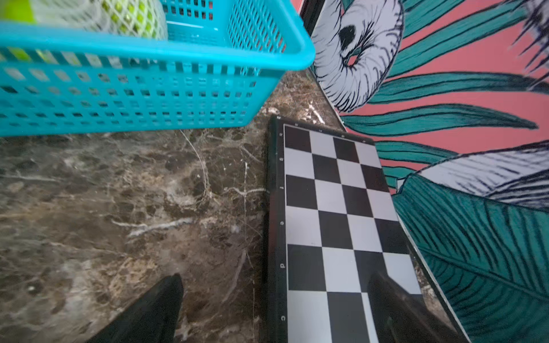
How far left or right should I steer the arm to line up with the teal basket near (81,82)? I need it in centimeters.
Something like 13.1 cm left.
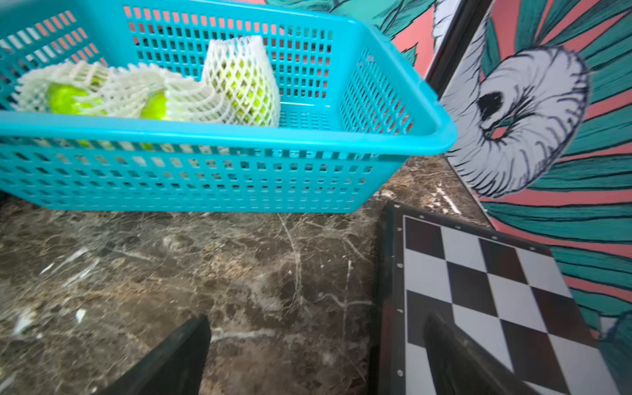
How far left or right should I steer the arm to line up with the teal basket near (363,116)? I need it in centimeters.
Something like 5.6 cm right.
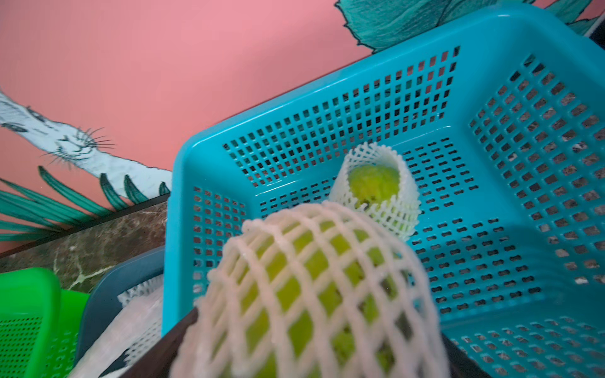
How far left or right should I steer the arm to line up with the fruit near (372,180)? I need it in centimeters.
Something like 6.0 cm right.
